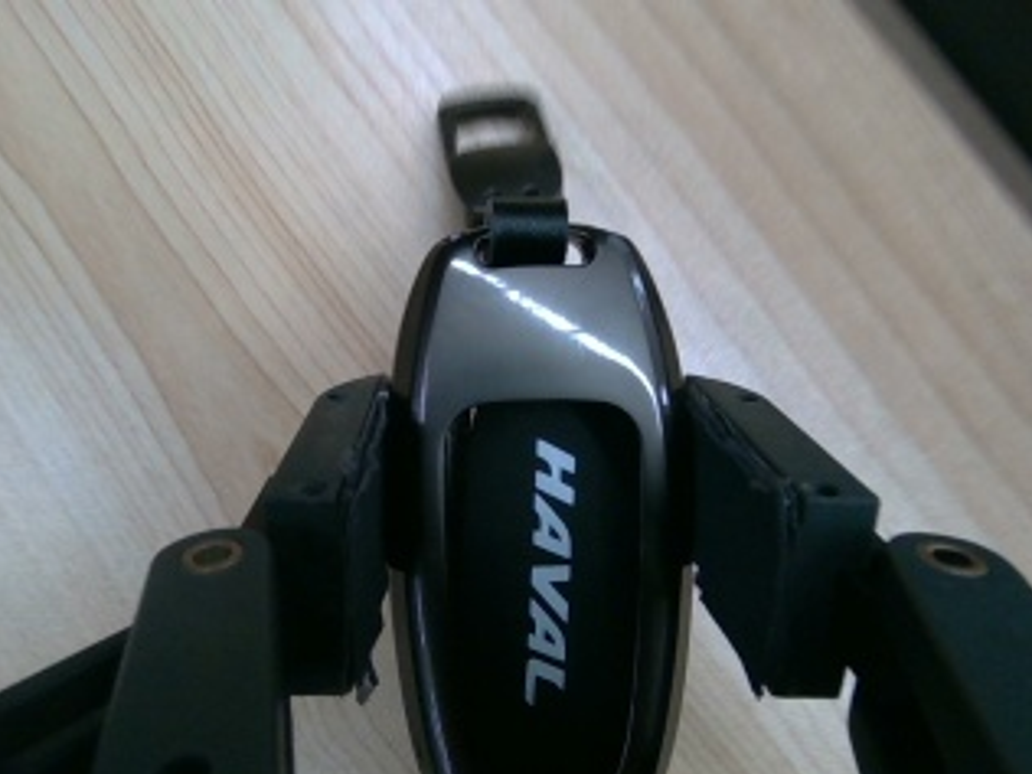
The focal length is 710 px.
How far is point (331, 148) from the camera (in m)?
0.151
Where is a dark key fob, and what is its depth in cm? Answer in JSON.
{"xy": [537, 533], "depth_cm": 8.8}
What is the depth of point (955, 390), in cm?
14.7
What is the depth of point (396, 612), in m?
0.092
